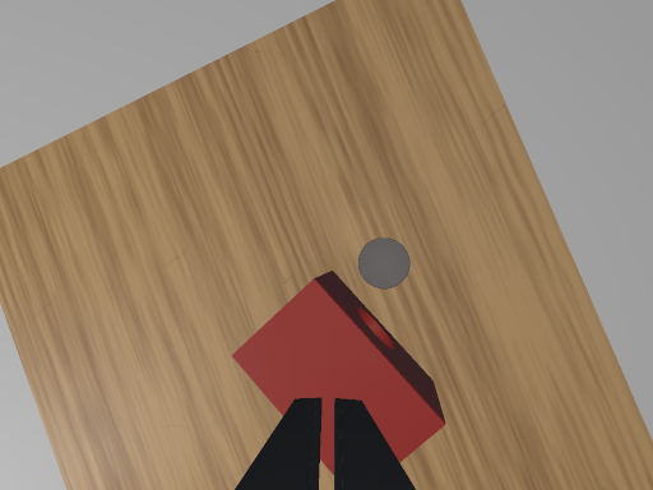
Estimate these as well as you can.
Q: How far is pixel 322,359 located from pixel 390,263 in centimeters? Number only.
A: 5.9
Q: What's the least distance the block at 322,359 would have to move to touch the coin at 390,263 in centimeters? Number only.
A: 0.8
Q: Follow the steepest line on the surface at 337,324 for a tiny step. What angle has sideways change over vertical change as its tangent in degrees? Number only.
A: 90
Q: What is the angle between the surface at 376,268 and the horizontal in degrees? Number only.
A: 0
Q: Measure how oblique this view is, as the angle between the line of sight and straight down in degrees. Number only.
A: 9
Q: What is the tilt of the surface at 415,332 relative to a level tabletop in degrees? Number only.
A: 0
